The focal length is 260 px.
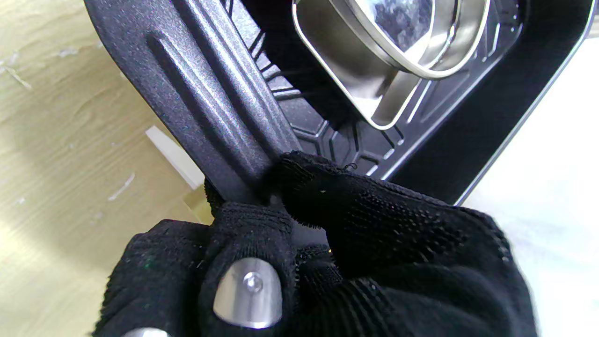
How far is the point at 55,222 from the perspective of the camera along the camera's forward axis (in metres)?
0.25

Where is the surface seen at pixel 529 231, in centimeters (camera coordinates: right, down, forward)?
(26.1, 6.8, 27.6)

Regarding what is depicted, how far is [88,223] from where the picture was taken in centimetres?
26.9

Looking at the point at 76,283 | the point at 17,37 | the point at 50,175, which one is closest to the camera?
the point at 17,37

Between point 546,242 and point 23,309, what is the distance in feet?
1.80

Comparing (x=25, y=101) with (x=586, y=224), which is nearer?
(x=25, y=101)

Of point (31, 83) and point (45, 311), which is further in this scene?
point (45, 311)

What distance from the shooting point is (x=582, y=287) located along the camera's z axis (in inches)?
8.99

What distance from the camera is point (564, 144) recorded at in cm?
32.2

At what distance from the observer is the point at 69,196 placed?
0.25m

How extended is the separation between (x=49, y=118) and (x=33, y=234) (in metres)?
0.11

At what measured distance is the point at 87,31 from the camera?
0.22m

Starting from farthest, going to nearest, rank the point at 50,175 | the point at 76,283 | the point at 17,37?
the point at 76,283 > the point at 50,175 > the point at 17,37

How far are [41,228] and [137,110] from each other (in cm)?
14.6

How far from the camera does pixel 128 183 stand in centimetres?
28.1

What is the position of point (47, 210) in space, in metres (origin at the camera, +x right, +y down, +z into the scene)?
(-0.234, 0.039, 0.243)

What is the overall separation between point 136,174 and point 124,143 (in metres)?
0.04

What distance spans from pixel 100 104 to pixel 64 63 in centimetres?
4.0

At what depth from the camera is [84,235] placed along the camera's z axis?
27.0 cm

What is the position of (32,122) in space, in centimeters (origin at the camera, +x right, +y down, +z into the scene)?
(-22.1, -4.1, 21.5)

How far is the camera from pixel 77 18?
0.692 feet

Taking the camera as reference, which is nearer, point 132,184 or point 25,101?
point 25,101

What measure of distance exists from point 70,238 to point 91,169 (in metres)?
0.08
